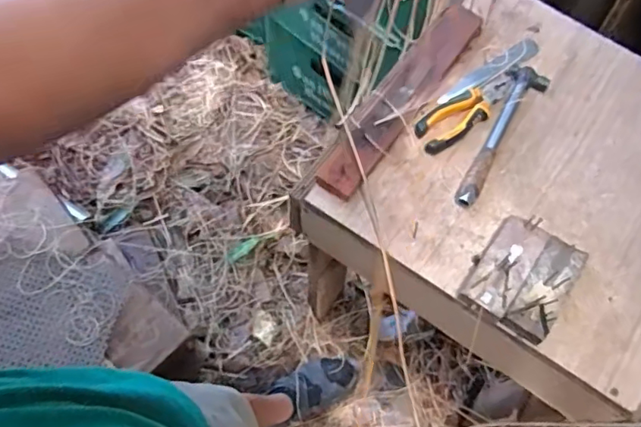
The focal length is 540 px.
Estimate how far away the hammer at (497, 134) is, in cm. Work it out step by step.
Opposite edges: (535, 71), (454, 200)
True size across the line of sight ≈ 20.2 cm
Size in the image = √((535 − 454)² + (200 − 71)²) = 152 px
Distance from the camera = focal length × true size / size in the image = 540 × 20.2 / 152 = 71.8 cm
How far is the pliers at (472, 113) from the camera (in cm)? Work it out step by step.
Opposite edges: (421, 131), (513, 77)
True size across the line of sight ≈ 14.2 cm
Size in the image = √((513 − 421)² + (131 − 77)²) = 107 px
Distance from the camera = focal length × true size / size in the image = 540 × 14.2 / 107 = 71.7 cm
